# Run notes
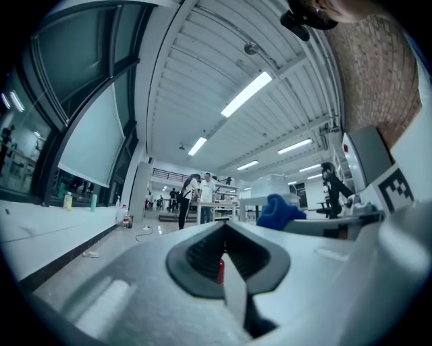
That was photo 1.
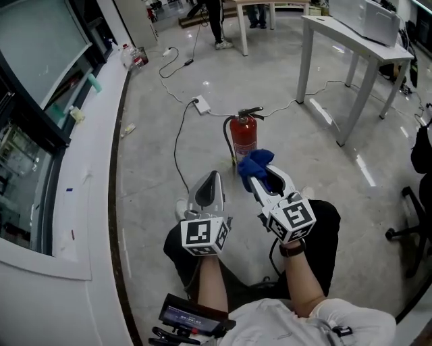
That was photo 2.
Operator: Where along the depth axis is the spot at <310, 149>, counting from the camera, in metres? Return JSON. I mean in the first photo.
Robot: {"answer_m": 3.46}
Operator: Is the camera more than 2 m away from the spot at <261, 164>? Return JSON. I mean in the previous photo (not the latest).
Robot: {"answer": true}
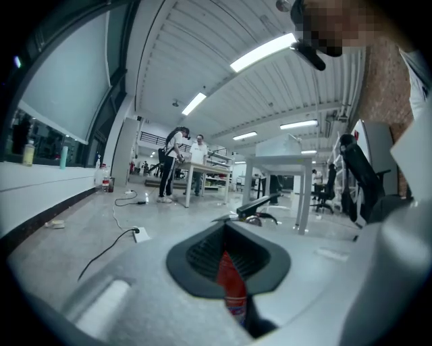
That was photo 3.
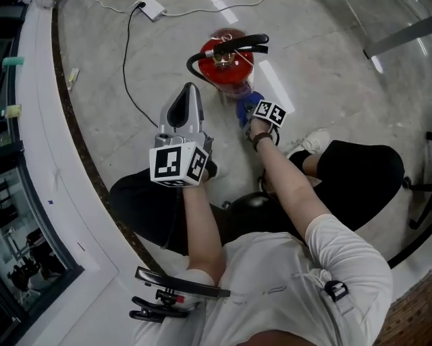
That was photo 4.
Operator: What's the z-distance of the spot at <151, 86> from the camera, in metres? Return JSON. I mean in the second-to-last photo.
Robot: {"answer_m": 2.03}
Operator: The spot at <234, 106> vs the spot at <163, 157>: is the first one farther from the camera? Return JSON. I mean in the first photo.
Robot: {"answer": false}
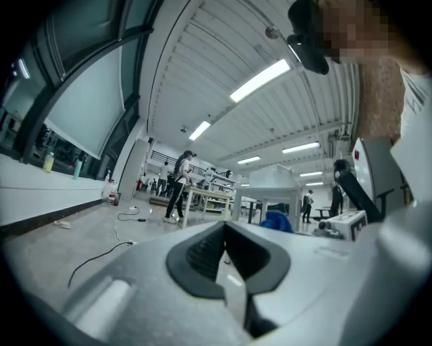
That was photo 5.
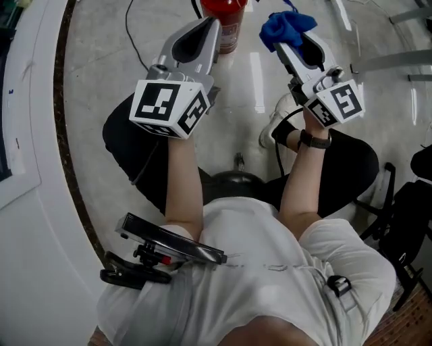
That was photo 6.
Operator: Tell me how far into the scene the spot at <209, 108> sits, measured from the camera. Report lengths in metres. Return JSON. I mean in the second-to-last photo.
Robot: {"answer_m": 2.45}
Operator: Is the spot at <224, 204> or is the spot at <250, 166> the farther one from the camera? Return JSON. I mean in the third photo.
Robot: {"answer": "spot at <224, 204>"}
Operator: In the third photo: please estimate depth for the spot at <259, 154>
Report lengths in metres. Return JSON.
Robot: {"answer_m": 1.11}
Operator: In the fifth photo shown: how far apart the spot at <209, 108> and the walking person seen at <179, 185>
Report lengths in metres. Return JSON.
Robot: {"answer_m": 2.09}
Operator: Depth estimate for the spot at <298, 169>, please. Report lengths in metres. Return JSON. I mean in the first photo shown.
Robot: {"answer_m": 4.68}
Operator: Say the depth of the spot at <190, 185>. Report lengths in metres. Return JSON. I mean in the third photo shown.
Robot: {"answer_m": 1.56}
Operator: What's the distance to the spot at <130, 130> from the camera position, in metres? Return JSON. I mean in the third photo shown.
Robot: {"answer_m": 2.05}
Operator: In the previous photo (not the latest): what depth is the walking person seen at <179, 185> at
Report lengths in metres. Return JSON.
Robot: {"answer_m": 1.86}
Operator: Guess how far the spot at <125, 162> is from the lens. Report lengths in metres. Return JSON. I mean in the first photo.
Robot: {"answer_m": 2.31}
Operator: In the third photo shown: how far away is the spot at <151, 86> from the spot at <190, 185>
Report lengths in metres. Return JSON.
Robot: {"answer_m": 3.02}
